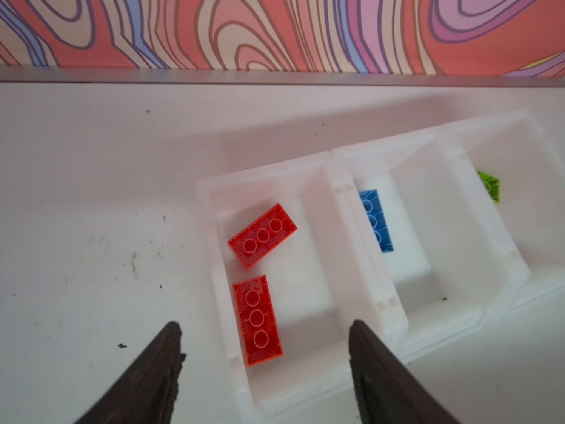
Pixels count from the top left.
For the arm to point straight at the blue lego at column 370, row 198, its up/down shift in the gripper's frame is 4.4 centimeters down.
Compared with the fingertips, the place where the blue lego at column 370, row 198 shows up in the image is higher.
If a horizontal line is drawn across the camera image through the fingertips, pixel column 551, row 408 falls below it.
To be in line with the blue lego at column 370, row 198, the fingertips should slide 12.0 centimeters to the right.
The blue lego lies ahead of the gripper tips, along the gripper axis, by 18.8 centimeters.
